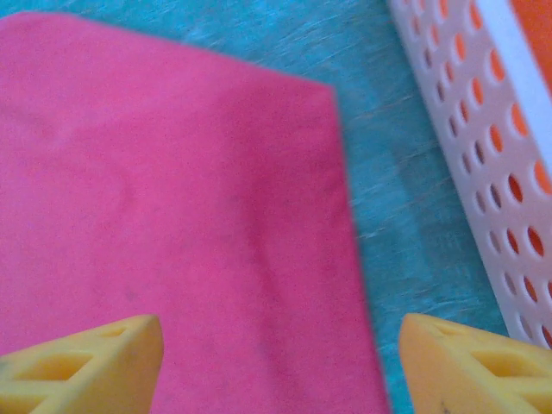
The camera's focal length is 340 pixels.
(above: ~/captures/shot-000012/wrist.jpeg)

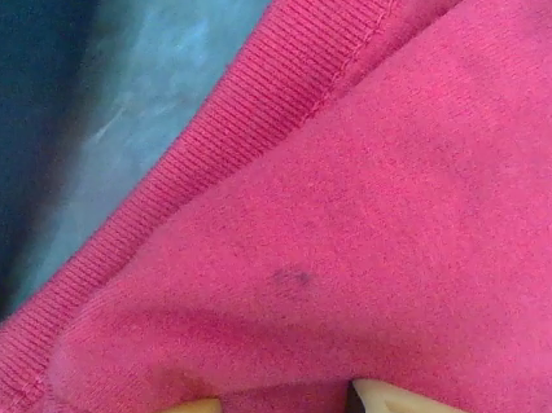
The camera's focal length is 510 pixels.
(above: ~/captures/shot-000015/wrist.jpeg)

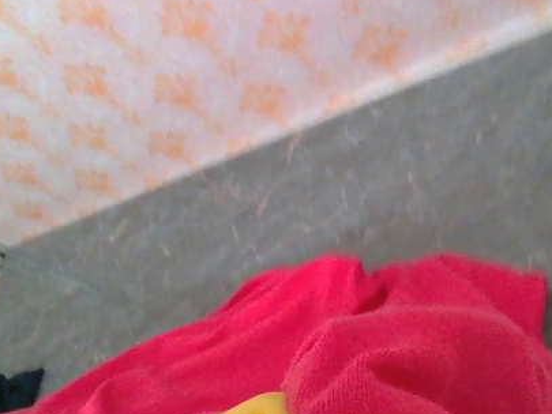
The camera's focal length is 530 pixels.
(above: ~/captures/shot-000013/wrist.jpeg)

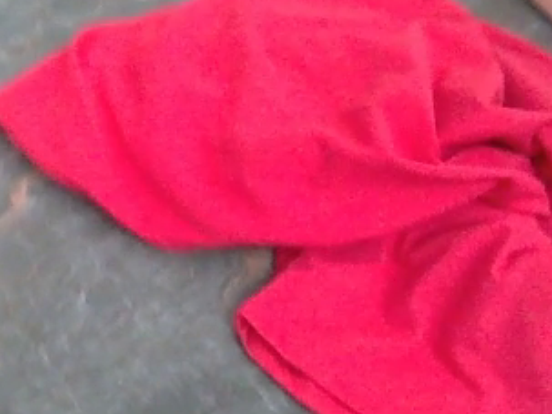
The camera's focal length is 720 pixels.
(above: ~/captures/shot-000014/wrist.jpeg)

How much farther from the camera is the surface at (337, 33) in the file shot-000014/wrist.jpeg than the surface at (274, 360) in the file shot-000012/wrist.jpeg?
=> 19.7 cm
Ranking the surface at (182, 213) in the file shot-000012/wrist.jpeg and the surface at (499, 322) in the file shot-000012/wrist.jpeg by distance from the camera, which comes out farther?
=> the surface at (182, 213) in the file shot-000012/wrist.jpeg
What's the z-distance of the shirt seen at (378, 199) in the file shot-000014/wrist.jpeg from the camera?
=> about 31.8 cm
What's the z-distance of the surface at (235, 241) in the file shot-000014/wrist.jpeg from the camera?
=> about 31.6 cm
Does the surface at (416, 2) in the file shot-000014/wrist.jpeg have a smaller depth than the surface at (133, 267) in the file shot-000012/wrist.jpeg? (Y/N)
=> N
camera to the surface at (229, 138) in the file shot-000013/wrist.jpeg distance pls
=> about 64.0 cm
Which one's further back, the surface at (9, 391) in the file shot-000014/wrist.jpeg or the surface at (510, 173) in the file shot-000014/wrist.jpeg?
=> the surface at (510, 173) in the file shot-000014/wrist.jpeg
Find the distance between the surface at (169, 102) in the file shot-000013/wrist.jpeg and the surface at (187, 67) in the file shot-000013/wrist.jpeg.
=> about 5.9 cm
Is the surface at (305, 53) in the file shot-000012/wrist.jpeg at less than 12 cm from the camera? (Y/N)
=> N
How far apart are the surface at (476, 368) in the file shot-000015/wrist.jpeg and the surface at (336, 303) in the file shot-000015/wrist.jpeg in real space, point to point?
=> about 3.0 cm
